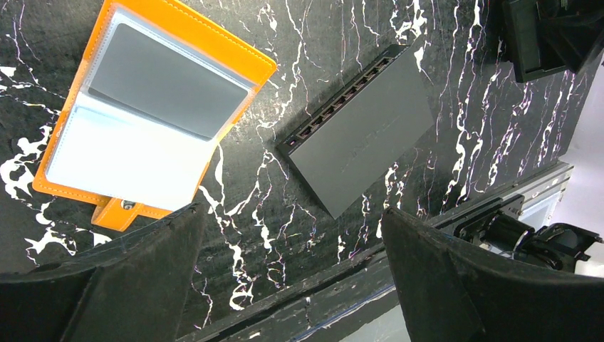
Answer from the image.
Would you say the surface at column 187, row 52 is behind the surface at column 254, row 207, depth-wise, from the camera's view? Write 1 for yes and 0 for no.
0
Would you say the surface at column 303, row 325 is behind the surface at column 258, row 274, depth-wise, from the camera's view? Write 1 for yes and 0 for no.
1
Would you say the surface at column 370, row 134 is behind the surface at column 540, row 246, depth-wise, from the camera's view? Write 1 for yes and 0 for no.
0
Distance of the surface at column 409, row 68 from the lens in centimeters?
30
